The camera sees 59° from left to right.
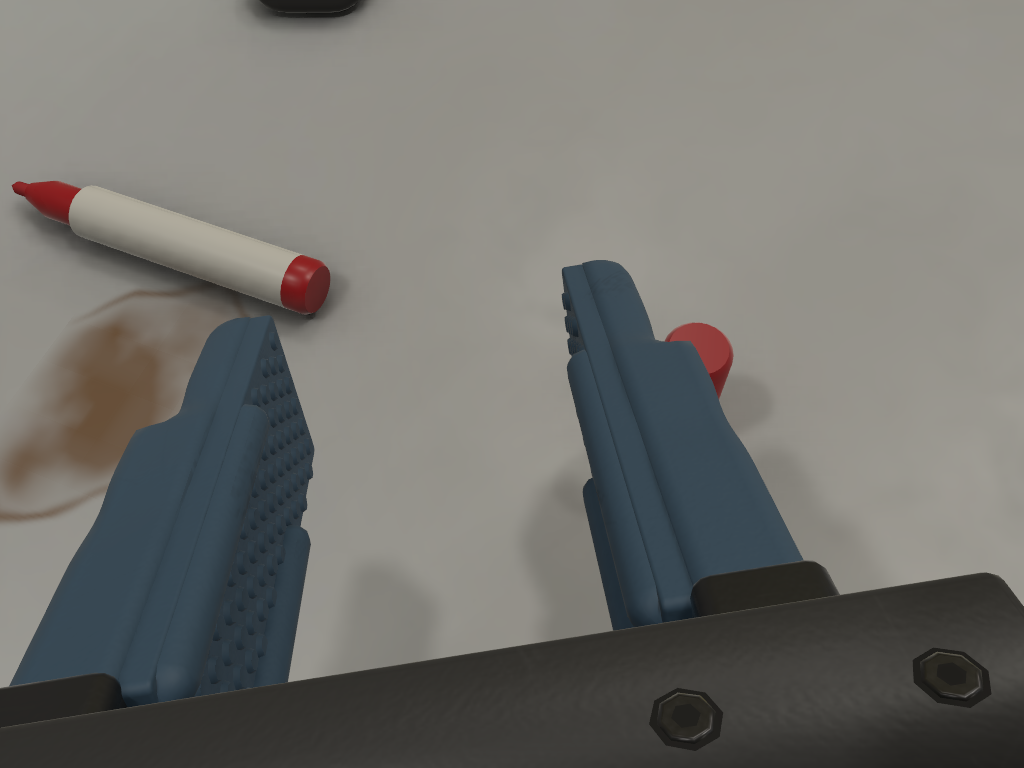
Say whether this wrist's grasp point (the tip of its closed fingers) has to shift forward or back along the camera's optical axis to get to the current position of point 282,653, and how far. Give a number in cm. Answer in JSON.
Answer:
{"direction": "back", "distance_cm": 3.8}

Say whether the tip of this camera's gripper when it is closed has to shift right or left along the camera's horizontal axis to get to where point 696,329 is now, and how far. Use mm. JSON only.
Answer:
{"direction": "right", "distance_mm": 61}

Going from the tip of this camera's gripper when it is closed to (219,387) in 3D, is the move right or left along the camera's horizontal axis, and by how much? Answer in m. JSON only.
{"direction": "left", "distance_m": 0.028}

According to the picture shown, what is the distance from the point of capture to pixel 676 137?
0.322m

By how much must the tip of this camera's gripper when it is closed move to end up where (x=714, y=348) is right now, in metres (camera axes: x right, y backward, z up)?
(0.065, -0.075, 0.005)

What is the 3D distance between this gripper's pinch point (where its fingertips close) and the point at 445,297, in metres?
0.143

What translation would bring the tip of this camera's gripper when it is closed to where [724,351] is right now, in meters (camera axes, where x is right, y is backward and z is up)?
(0.067, -0.075, 0.004)

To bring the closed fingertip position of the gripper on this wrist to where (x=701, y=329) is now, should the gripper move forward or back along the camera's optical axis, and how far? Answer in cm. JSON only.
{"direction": "forward", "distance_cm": 7.8}

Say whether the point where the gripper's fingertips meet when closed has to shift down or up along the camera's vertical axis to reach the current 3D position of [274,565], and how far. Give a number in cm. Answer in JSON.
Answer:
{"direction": "down", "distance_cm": 2.9}

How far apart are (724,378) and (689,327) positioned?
0.016m

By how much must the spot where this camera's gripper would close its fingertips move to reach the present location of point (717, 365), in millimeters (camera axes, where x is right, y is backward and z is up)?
(65, -73, 1)

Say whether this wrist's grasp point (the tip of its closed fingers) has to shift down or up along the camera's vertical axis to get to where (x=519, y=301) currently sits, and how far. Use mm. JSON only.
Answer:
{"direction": "up", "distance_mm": 23}

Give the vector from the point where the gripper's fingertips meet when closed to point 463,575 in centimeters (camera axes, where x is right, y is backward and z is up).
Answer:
(0.0, -9.7, -5.7)

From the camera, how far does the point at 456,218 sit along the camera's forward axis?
30.9 centimetres

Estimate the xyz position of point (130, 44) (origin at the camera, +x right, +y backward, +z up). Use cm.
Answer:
(-15.1, -35.5, 13.4)

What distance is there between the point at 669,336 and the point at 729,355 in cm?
1.6

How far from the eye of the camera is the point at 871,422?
0.267 meters

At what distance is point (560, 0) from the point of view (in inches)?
14.09

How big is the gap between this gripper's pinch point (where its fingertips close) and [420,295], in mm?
145
